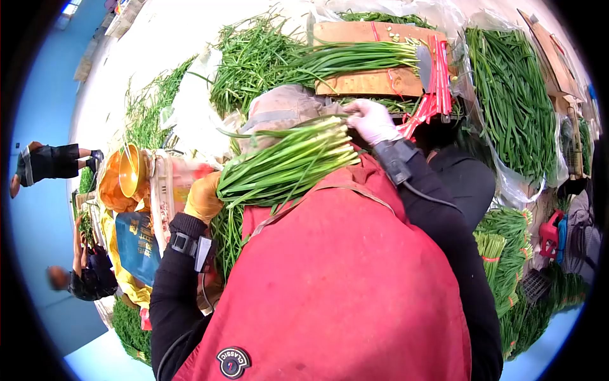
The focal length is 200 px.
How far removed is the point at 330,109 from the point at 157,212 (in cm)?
62.3

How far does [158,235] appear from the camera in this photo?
19.97 inches

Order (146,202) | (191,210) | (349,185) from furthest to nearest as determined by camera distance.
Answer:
(146,202) → (191,210) → (349,185)

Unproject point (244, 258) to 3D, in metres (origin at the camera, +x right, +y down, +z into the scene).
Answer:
(-0.081, 0.093, 0.225)

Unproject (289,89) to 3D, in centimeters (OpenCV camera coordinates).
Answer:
(-5.0, -23.4, 44.5)

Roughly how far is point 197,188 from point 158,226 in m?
0.368

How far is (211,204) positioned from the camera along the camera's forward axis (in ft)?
1.132

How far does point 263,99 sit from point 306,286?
38.6 centimetres

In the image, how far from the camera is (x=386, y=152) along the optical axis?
27.1 centimetres

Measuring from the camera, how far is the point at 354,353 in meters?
0.117

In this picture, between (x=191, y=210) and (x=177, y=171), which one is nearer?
(x=191, y=210)

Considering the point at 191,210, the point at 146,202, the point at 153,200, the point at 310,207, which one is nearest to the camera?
the point at 310,207

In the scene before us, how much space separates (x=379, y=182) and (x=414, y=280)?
0.228 m

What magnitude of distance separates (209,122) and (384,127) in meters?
0.720

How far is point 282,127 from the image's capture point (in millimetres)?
370

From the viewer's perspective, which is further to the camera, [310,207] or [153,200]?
[153,200]

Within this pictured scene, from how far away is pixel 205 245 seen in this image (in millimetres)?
305

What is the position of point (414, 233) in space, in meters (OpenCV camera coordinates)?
(0.115, 0.055, 0.190)

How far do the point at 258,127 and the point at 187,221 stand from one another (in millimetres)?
235

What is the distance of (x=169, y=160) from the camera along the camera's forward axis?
22.03 inches

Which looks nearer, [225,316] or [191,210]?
[225,316]

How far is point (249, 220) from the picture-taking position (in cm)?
39.9

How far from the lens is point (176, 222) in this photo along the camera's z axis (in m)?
0.315
